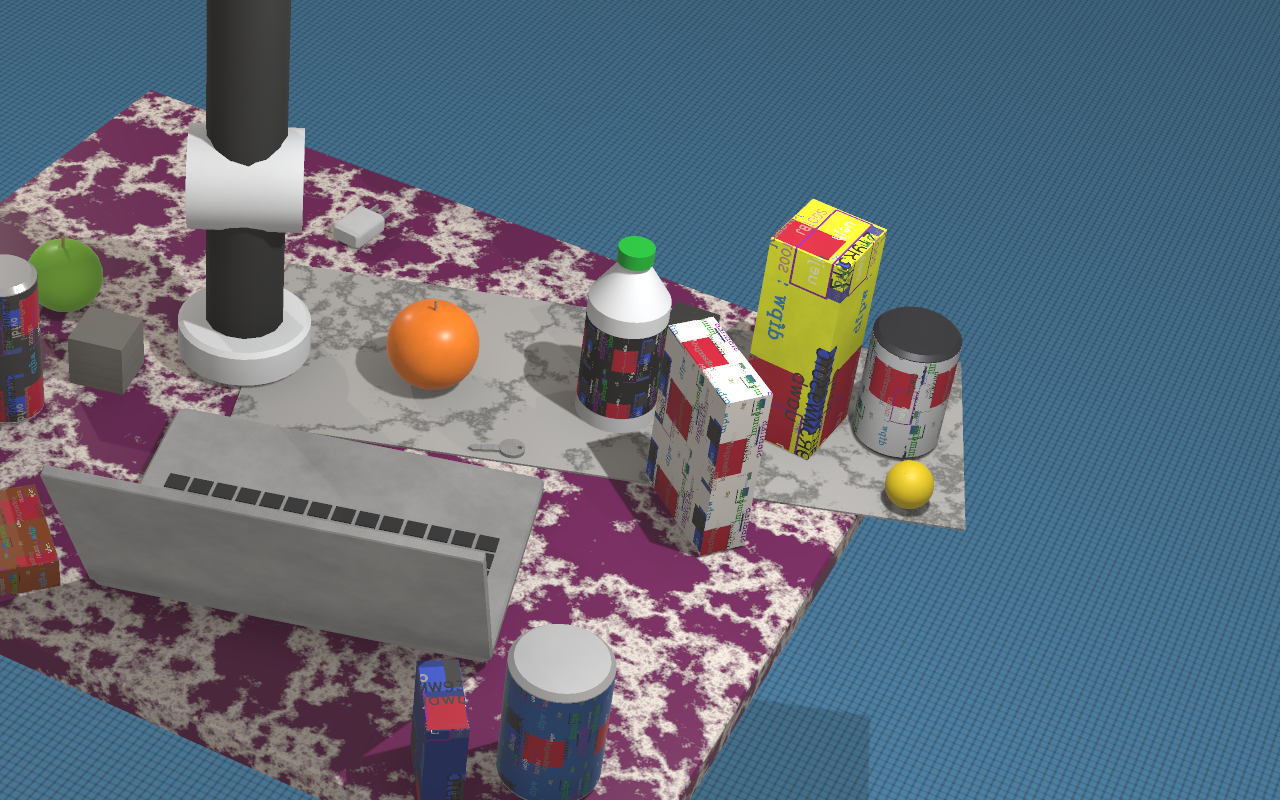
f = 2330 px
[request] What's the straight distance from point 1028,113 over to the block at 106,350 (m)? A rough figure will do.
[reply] 2.5 m.
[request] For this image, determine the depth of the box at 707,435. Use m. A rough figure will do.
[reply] 1.8 m.
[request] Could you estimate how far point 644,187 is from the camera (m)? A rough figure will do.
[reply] 3.7 m.
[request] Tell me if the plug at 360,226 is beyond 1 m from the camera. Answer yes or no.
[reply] Yes.
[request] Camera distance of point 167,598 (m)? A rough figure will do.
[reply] 1.7 m.
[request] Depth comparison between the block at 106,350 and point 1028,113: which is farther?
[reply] Point 1028,113.
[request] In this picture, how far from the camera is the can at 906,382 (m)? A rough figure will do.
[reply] 1.9 m.
